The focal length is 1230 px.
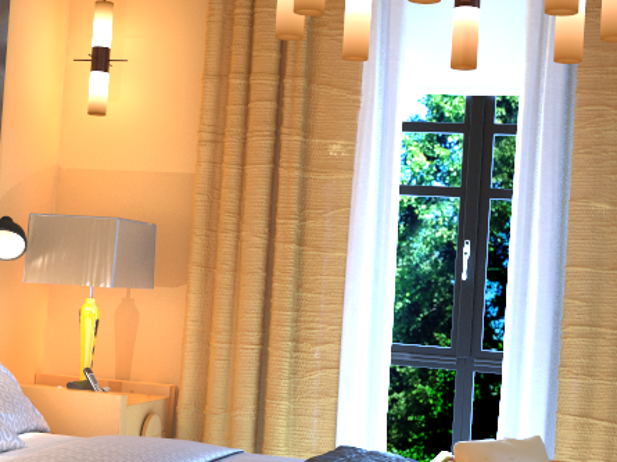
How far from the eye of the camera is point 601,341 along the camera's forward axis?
523 centimetres

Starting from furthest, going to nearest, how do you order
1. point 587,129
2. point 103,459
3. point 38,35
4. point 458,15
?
point 38,35 > point 587,129 > point 458,15 > point 103,459

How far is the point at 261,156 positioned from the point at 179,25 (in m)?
0.85

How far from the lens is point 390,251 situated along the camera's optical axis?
549cm

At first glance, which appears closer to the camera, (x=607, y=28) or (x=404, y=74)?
(x=607, y=28)

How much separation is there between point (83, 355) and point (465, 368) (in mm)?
1753

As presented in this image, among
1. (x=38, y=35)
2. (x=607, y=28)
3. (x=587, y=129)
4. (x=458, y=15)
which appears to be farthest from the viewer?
(x=38, y=35)

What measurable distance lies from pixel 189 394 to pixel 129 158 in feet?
3.89

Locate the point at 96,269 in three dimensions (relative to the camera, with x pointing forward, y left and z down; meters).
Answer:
(5.15, 0.90, 0.16)

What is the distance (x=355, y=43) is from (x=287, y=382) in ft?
6.32

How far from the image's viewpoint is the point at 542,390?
5.24 meters

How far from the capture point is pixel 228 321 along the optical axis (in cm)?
552

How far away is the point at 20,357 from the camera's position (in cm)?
569

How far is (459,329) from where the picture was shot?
572 cm

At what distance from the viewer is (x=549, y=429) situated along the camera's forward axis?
532 centimetres

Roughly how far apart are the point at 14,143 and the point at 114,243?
0.78 m

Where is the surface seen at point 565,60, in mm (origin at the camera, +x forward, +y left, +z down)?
(3952, -809, -539)

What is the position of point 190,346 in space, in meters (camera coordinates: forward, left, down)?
(5.56, 0.54, 0.52)

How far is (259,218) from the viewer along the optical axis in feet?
18.0

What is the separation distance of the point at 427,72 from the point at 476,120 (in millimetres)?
319

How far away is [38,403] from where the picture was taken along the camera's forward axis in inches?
204

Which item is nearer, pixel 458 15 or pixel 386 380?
pixel 458 15

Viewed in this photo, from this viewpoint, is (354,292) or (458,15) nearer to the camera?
(458,15)
